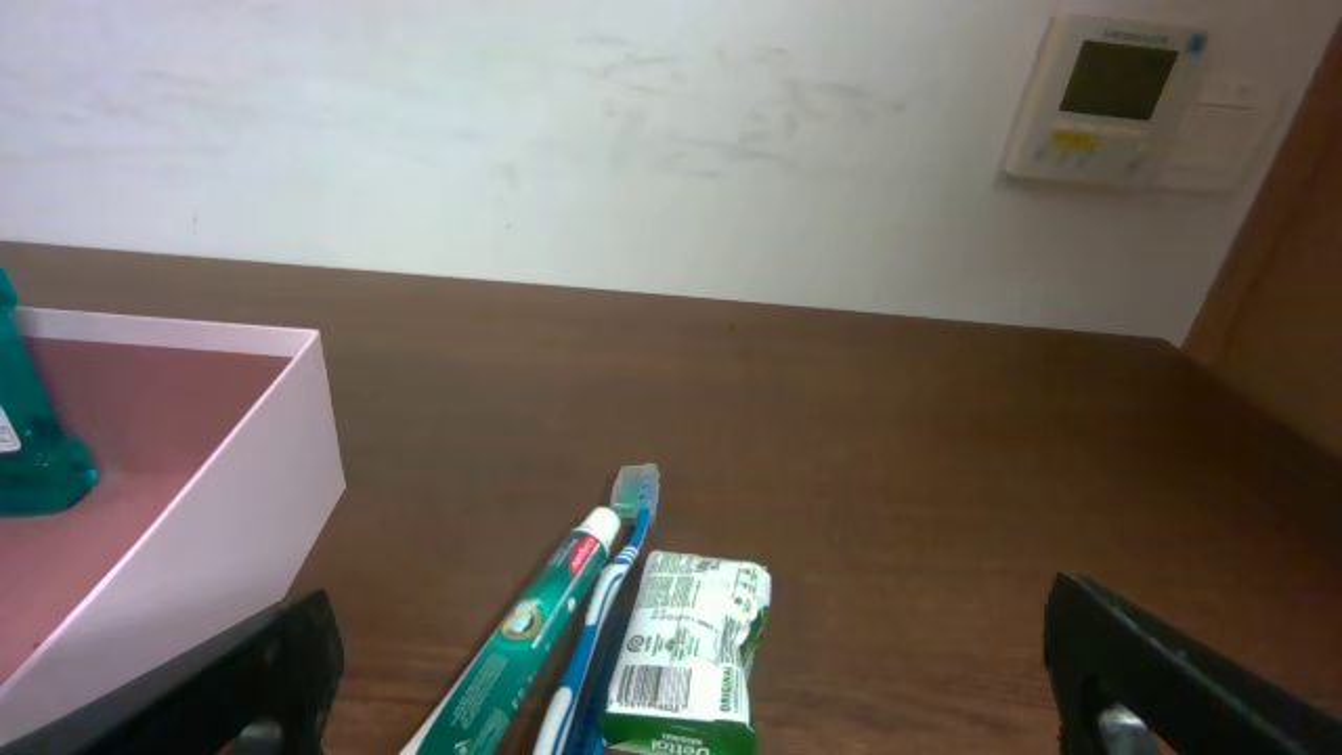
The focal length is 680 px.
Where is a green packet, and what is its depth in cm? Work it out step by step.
Pixel: (678, 699)
Edges: (622, 649), (751, 662)
Apparent span = sqrt((751 - 622)^2 + (662 - 649)^2) = 130 px
Actual span ≈ 4.9 cm
Depth = focal length * actual span / apparent span = 680 * 4.9 / 130 = 25.6 cm
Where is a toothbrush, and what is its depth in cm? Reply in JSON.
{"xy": [636, 489], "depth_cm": 36.0}
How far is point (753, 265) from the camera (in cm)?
62.1
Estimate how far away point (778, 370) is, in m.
0.528
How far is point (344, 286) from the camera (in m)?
0.573
